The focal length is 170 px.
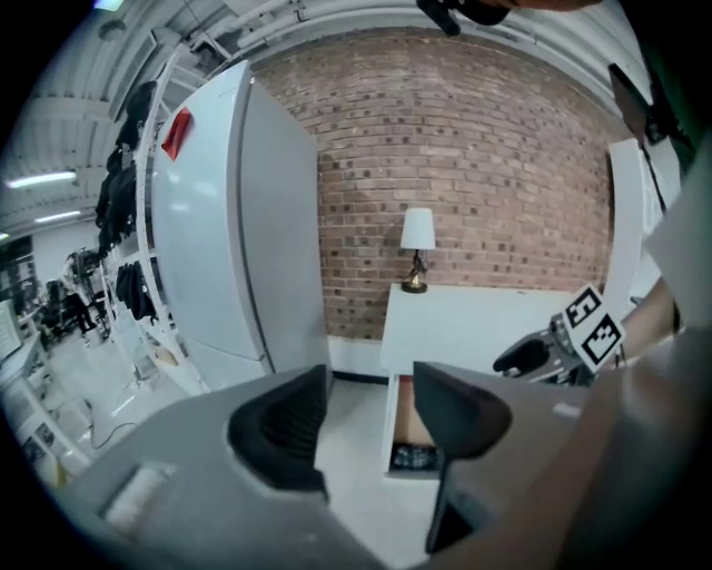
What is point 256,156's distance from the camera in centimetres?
34.7

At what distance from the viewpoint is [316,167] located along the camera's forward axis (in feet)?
2.345

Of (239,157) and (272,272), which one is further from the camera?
(272,272)

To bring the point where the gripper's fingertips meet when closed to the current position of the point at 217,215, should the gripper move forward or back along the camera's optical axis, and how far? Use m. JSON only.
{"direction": "forward", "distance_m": 0.186}

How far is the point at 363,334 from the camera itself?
1.010m

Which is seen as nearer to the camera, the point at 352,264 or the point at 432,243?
the point at 432,243

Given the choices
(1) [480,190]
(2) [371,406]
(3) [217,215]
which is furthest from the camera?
(2) [371,406]

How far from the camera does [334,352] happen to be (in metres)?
1.048

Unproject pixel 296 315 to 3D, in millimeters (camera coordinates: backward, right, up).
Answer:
(-629, -263, -137)

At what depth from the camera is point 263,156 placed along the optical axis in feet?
1.222

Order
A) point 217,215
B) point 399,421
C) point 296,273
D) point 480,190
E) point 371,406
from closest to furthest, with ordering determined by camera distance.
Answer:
point 217,215 → point 399,421 → point 296,273 → point 480,190 → point 371,406

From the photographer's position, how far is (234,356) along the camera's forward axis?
1.359 ft

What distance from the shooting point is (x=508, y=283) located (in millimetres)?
773

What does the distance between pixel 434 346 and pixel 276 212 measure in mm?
604

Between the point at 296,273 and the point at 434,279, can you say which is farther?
the point at 434,279

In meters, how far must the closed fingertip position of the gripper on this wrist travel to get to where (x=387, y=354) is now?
0.298

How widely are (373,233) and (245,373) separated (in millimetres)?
793

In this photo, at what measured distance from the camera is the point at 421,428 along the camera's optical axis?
0.392 metres

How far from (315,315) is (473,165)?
1.095 meters

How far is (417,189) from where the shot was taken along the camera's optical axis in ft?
2.410

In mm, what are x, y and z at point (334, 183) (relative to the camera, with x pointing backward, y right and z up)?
(-788, -149, 504)

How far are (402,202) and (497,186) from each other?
1.687 ft

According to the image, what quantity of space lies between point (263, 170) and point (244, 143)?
9.7 cm

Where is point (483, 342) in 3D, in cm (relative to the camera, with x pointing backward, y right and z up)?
(-39.3, 33.3, -17.1)

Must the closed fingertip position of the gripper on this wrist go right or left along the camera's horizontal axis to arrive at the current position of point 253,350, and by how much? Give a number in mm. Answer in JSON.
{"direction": "left", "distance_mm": 306}

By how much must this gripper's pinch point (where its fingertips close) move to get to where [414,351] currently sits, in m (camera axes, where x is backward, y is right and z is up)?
(-0.274, 0.117, -0.119)

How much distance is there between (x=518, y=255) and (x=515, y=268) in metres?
0.076
